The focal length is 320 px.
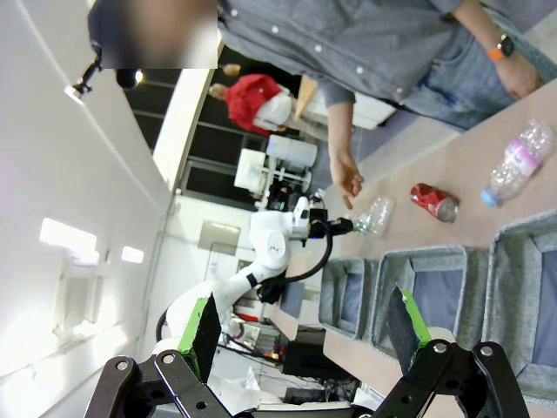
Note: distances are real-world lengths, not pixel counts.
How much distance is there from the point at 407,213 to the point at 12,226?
82.84 inches

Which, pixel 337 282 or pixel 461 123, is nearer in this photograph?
pixel 461 123

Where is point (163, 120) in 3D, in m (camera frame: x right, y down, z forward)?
(-2.301, -1.927, 6.035)

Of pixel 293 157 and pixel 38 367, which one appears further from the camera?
pixel 293 157

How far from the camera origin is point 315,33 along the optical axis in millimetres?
554

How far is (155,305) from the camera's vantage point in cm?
532.7

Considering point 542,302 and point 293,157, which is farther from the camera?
point 293,157

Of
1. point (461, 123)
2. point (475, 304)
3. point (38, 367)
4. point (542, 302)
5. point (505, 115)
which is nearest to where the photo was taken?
point (542, 302)

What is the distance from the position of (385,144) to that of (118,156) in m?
2.669

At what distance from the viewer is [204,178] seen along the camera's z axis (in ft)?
19.880

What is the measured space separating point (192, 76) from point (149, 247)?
381.7 centimetres

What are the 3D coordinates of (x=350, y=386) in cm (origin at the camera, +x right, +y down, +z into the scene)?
(63.8, 147.5, 245.1)

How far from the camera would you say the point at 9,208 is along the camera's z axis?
4.742 feet

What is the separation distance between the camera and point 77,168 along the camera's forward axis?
2.239 m

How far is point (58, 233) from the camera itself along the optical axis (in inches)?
83.58

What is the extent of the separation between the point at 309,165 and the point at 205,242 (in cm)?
245.3

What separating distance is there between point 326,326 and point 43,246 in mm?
2107

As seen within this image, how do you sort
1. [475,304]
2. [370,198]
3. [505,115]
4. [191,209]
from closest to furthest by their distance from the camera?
[475,304], [505,115], [370,198], [191,209]

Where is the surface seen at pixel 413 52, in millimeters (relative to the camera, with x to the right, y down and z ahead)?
(276, -327, 544)

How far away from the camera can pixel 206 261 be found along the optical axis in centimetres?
568.6

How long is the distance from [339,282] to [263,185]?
11.941 ft

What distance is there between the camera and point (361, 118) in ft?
9.081

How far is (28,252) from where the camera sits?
1710 millimetres
